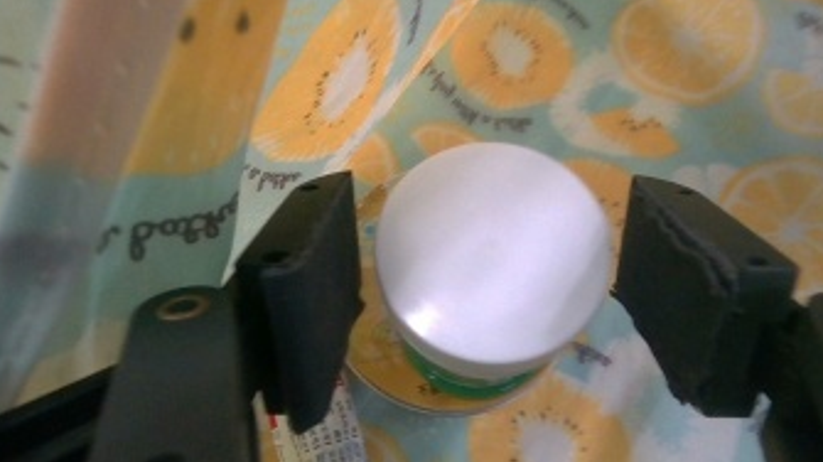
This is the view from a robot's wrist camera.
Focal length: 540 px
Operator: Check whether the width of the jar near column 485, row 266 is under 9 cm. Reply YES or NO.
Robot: YES
